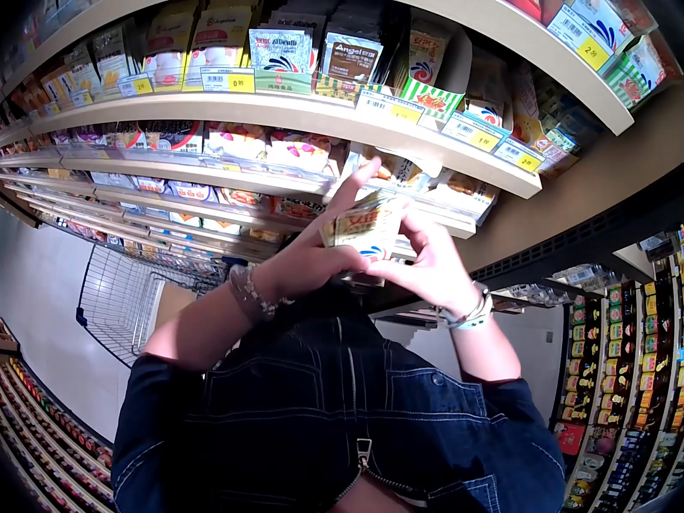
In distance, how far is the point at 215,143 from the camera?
1.296 ft

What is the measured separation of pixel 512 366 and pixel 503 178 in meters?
0.27

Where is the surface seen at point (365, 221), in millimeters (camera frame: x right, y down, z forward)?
(18, -27, 207)

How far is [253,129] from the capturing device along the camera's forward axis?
0.40 m

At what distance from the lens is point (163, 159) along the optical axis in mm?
440

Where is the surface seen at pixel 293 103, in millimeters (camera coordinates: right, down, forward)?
(-61, -188, 282)

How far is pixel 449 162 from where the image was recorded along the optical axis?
0.32 metres

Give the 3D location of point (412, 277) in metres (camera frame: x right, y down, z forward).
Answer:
(0.064, 0.020, 0.234)

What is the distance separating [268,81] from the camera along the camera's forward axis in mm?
266

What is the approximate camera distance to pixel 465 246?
541 millimetres

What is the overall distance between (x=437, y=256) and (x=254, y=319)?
7.18 inches

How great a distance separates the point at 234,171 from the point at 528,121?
1.660ft

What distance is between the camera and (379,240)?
22.6 cm

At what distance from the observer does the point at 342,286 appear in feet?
2.50

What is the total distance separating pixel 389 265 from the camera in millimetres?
240
